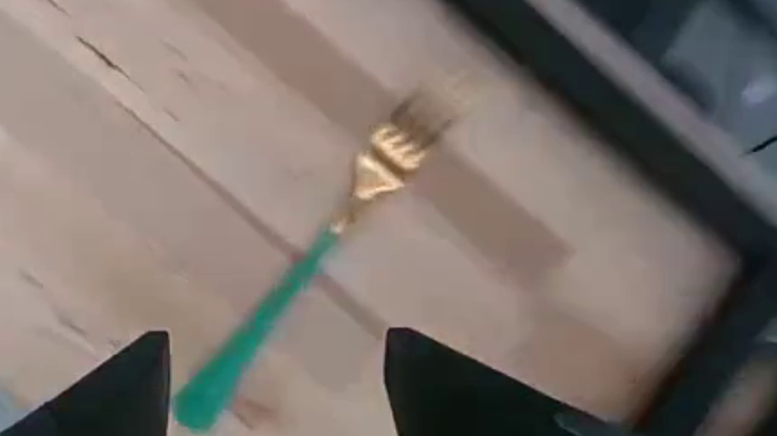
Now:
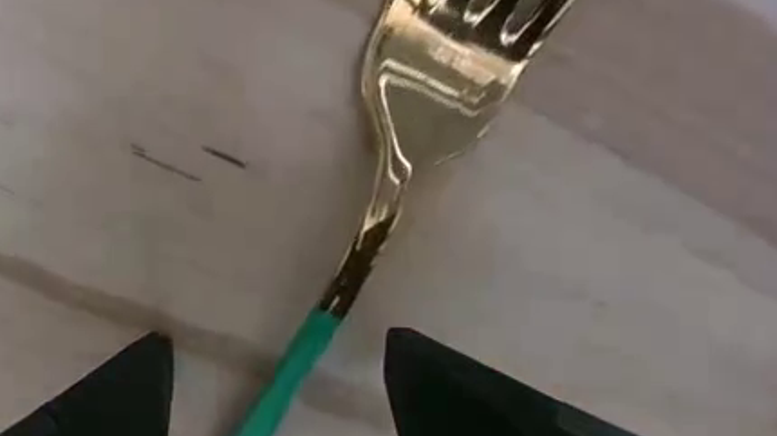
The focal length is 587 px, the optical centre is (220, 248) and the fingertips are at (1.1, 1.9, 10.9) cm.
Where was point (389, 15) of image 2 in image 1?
[371, 140]
